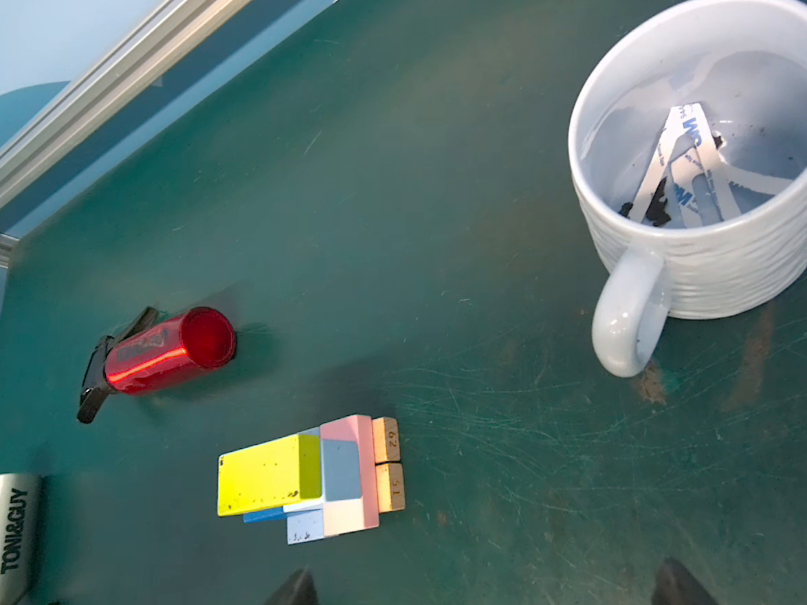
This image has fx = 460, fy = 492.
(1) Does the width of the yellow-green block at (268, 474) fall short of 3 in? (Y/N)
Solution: Y
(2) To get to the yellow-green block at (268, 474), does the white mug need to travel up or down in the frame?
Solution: down
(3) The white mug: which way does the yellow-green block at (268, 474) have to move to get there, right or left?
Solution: right
